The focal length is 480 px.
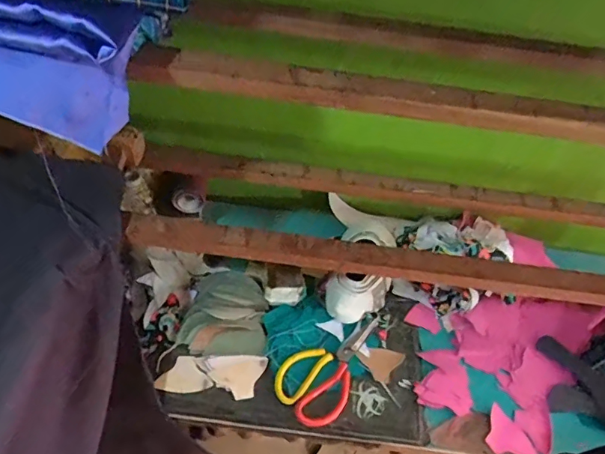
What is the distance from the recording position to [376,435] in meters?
0.71

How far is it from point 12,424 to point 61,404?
0.06m

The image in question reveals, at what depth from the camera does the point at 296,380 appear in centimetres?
73.5

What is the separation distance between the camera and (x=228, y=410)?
71.1 centimetres

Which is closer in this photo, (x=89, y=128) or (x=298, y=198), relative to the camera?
(x=89, y=128)

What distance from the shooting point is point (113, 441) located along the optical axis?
749mm

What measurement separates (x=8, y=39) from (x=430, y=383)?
0.71 m

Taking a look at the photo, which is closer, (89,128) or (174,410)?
(89,128)

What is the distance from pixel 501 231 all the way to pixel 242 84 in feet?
2.38

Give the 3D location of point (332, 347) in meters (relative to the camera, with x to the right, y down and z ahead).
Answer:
(0.047, 0.193, 0.771)

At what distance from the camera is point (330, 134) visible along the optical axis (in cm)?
93.0

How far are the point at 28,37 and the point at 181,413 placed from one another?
0.54 metres

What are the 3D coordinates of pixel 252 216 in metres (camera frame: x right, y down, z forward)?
(-0.113, -0.025, 1.092)

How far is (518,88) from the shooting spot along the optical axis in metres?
0.69

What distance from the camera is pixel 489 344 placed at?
84.7cm

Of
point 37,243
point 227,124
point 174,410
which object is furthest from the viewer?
point 227,124

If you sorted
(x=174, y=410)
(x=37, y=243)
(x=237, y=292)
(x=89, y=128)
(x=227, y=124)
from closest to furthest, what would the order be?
(x=89, y=128) → (x=37, y=243) → (x=174, y=410) → (x=237, y=292) → (x=227, y=124)

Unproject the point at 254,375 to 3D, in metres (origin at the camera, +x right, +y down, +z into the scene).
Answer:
(-0.073, 0.229, 0.741)

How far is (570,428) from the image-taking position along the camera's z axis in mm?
750

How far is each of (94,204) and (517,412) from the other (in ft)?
2.30

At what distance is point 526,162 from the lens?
880mm

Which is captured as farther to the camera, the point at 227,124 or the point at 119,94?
the point at 227,124

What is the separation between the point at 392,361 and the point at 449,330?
0.516 ft
